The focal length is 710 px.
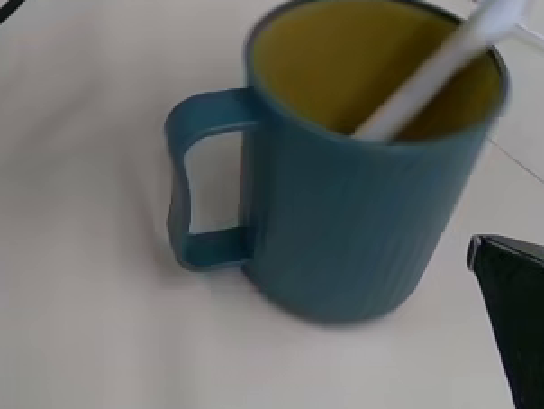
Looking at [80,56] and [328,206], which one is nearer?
[328,206]

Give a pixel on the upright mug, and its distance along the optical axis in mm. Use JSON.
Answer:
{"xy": [355, 177], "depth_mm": 204}

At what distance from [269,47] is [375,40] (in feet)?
0.129

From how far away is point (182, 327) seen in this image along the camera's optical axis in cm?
25.6

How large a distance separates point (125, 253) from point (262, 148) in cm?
8.7

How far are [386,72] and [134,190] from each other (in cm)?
11.5

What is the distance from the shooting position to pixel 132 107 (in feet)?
1.084

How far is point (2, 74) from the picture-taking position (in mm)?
332

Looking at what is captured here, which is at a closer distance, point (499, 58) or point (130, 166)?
point (499, 58)

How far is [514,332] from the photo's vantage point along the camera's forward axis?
0.096 meters

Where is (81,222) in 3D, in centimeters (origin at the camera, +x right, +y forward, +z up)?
(-7.7, 28.3, -0.7)

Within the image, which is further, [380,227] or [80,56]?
[80,56]

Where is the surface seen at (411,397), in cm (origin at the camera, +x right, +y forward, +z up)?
(4.7, 24.8, -6.6)

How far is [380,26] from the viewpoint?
24.1 cm

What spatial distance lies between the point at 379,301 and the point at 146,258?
0.089 meters

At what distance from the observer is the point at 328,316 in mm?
259

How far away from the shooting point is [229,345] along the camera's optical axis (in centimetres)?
25.4

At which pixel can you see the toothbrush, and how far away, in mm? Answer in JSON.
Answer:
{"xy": [481, 26], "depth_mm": 224}

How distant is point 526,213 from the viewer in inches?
12.47
